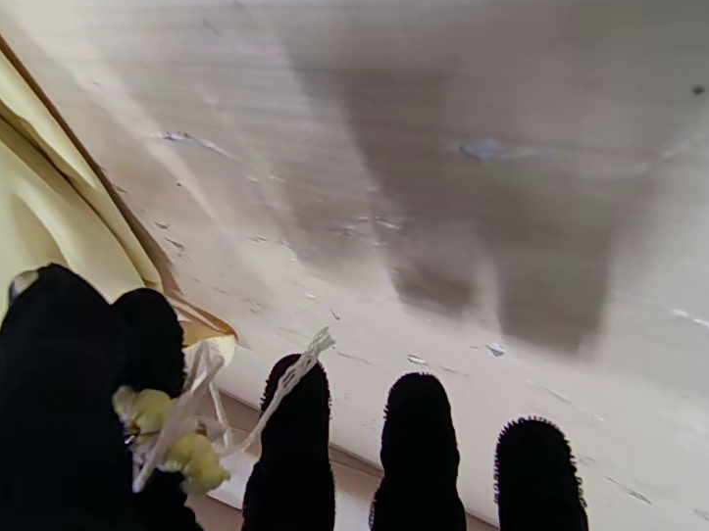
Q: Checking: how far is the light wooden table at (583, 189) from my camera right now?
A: approx. 10.0 cm
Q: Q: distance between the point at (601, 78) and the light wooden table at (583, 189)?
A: approx. 2.3 cm
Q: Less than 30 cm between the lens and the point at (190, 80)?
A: yes
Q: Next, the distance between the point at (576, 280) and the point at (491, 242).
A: approx. 2.0 cm
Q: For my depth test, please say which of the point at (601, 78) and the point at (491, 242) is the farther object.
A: the point at (491, 242)
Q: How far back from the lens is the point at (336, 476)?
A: approx. 47.9 cm
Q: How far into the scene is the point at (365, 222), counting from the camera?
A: approx. 14.5 cm
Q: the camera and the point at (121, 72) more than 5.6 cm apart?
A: yes
